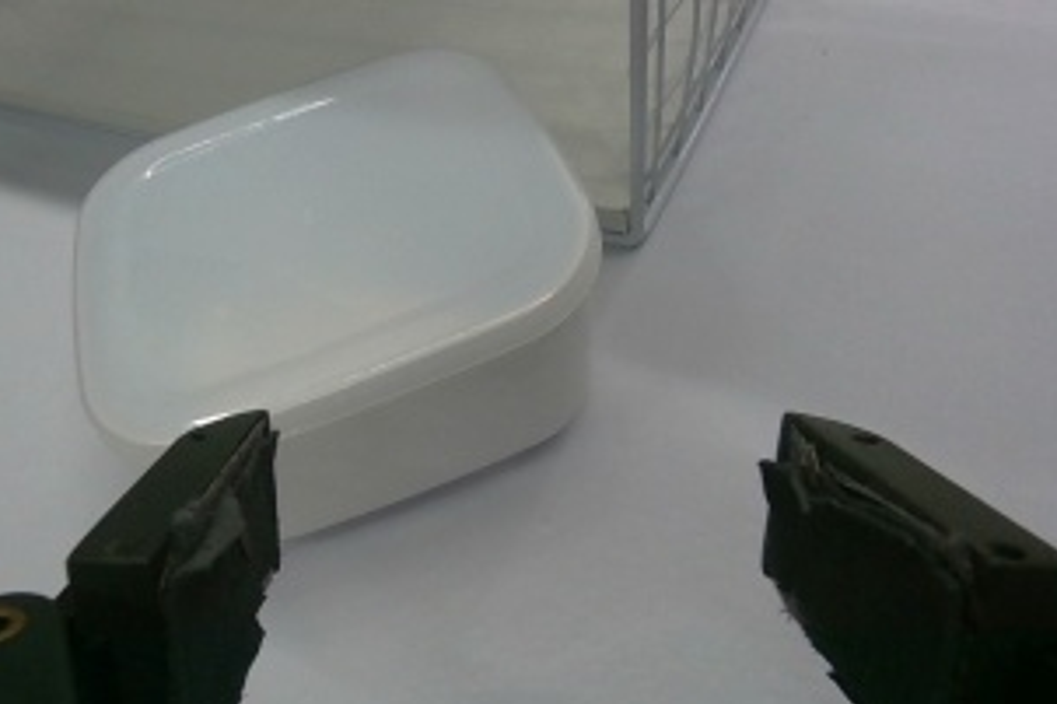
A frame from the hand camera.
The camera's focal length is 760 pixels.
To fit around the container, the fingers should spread 4.8 in.
